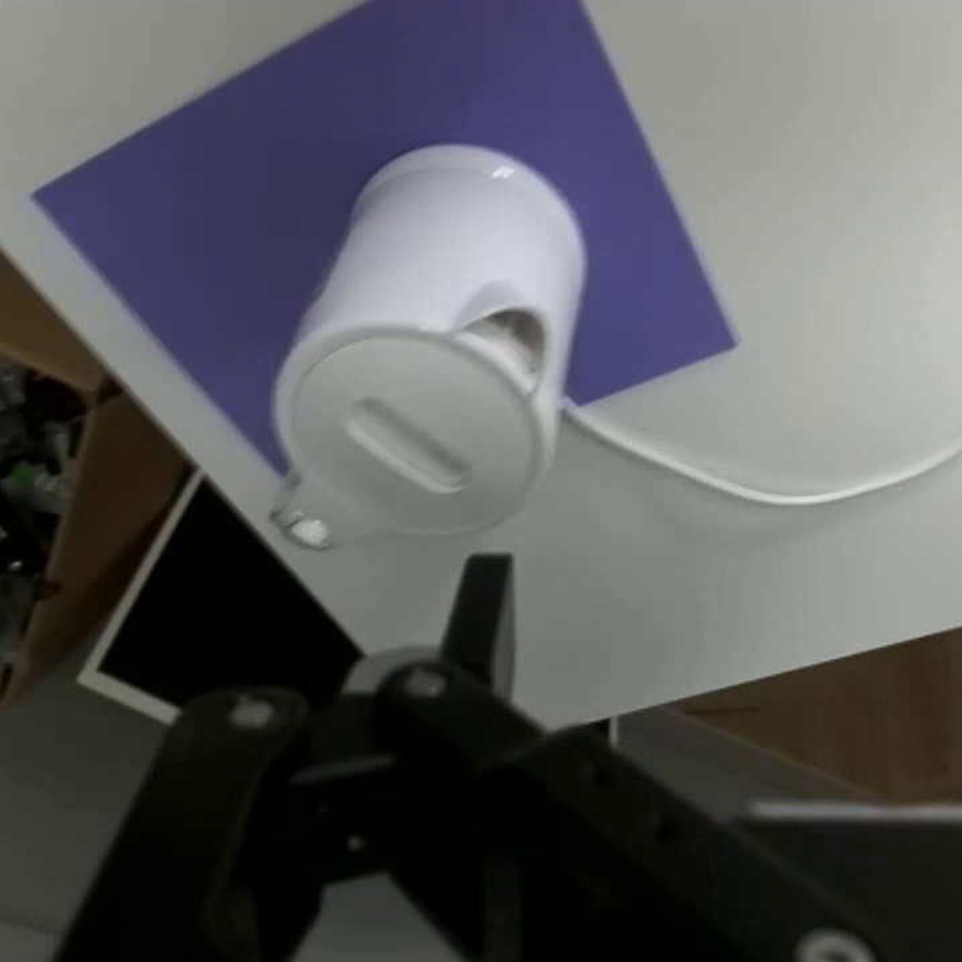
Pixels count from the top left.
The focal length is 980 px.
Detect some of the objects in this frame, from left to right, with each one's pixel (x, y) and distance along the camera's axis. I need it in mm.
- purple paper sheet: [217, 222], 561 mm
- black panel: [217, 609], 1262 mm

